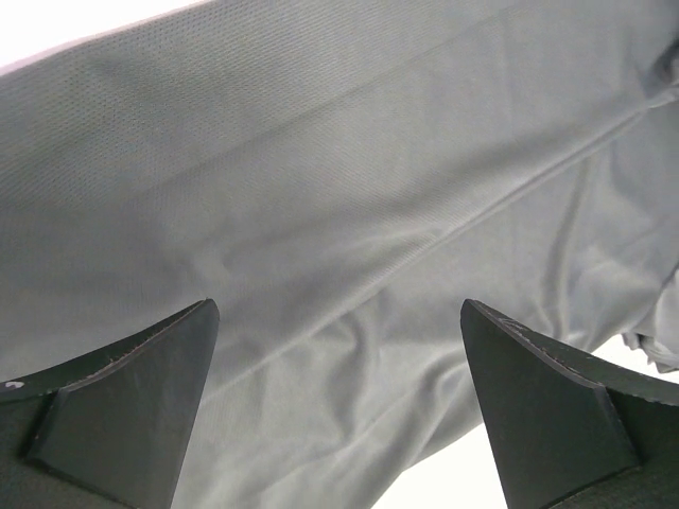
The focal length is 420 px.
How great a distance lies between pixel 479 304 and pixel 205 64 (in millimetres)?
123

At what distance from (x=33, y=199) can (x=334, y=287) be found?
122 mm

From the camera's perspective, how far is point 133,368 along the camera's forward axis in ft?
0.30

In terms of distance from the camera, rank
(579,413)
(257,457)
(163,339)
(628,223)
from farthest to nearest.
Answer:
1. (628,223)
2. (257,457)
3. (163,339)
4. (579,413)

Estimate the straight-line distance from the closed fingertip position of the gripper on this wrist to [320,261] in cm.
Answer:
4.6

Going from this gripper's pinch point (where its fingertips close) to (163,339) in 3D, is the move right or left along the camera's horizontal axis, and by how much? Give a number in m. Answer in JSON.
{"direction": "left", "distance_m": 0.044}

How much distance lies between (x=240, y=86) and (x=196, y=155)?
29mm

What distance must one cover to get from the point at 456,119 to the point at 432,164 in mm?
24

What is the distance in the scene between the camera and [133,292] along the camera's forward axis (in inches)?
6.24

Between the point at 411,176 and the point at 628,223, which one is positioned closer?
the point at 411,176

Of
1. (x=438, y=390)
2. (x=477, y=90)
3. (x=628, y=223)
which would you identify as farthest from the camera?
(x=628, y=223)

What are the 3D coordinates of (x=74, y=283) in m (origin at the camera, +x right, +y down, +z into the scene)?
(-0.096, 0.008, 0.148)

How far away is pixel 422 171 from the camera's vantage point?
0.653ft

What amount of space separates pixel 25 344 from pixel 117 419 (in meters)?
0.09

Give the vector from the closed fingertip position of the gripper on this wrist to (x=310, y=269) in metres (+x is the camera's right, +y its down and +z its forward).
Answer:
(-0.013, -0.013, 0.041)

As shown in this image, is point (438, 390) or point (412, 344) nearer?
point (412, 344)

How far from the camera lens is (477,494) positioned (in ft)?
1.14

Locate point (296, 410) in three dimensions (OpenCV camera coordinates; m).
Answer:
(-0.024, 0.078, 0.217)

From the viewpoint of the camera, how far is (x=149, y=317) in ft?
0.54

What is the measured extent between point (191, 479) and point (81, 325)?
10.0 cm

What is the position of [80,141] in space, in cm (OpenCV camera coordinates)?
(-8.5, -3.9, 13.4)

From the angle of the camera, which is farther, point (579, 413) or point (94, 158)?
point (94, 158)

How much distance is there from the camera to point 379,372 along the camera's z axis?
0.766 ft

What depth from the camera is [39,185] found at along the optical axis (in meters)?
0.13

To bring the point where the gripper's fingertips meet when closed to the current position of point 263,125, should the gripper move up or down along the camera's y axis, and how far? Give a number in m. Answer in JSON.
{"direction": "up", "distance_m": 0.069}

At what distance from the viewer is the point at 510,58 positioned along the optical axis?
0.20 metres

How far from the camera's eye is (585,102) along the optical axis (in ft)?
0.76
